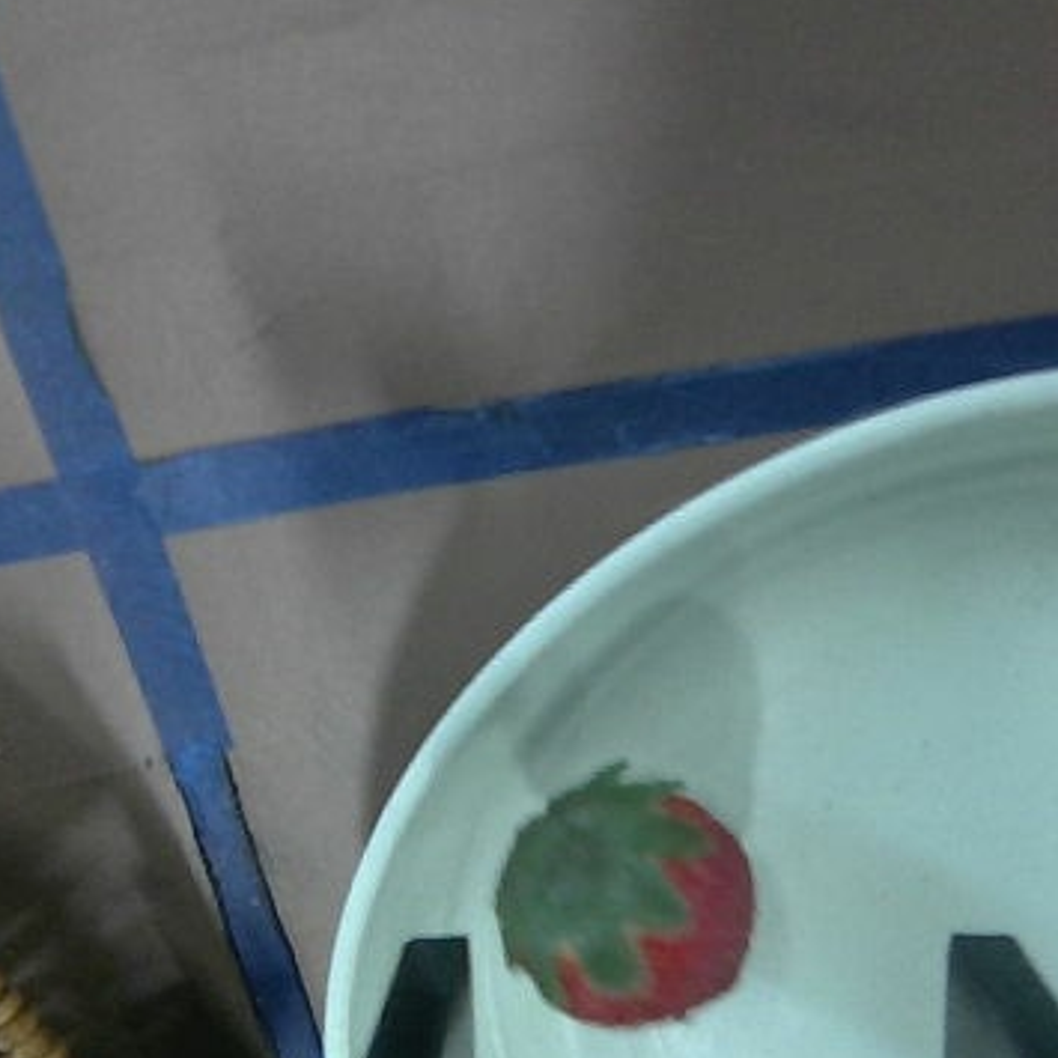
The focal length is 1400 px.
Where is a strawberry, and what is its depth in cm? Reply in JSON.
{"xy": [627, 892], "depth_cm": 16.8}
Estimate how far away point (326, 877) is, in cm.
20.2
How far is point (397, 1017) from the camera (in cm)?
13.0
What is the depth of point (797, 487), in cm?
14.9
